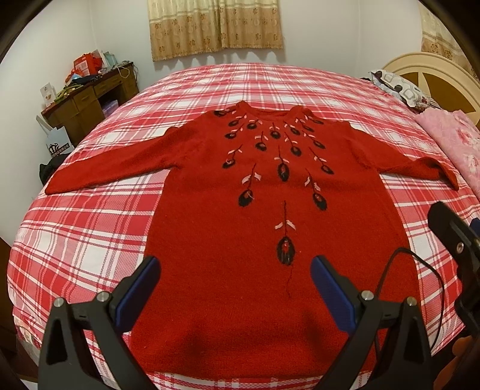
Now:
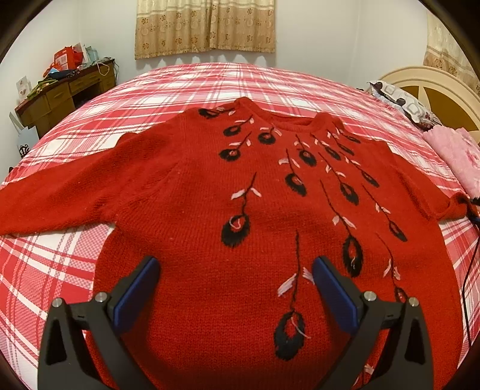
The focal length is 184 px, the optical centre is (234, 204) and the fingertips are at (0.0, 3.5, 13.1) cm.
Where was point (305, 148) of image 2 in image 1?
[276, 130]
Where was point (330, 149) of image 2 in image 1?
[294, 129]
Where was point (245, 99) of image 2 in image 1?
[242, 103]
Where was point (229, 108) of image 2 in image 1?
[232, 109]
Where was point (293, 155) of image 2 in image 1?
[266, 134]
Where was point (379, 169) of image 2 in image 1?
[331, 139]
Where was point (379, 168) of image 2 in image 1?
[332, 138]
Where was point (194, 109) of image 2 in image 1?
[210, 111]
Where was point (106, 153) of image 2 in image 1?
[160, 138]
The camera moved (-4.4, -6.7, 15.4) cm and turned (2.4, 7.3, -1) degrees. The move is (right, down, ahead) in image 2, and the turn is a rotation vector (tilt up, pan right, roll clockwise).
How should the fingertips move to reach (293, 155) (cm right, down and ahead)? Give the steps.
Match in image 1: (266, 134)
Lens distortion: small
With the camera's turn undone = (266, 134) rotated by (-2.4, -7.3, 1) degrees = (243, 144)
Shift in x = 243 - 293 = -50 px
Pixels from centre = 243 - 234 = 9 px
Depth = (focal length · move right - pixels from centre · move ahead) / shift = (184 · (-4.4) - 9 · 15.4) / (-50) = (-809.6 - 138.6) / (-50) = -948.2 / (-50) = 19.0 cm
Right of the camera ≈ 6.5 cm
Down from the camera ≈ -5.4 cm
Offset = (right, down, depth) - fingertips = (6.5, -5.4, 19.0) - (0.0, 3.5, 13.1) = (6.5, -8.9, 5.9) cm
Between the fingers? no
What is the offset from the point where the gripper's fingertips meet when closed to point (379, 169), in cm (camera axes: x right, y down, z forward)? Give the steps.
Match in image 1: (331, 139)
Lens distortion: too large to triangulate
Depth by eye ≈ 19.2 cm
Right of the camera ≈ 19.9 cm
Down from the camera ≈ -4.9 cm
Offset = (right, down, depth) - fingertips = (19.9, -4.9, 19.2) - (0.0, 3.5, 13.1) = (19.9, -8.4, 6.1) cm
Between the fingers? no
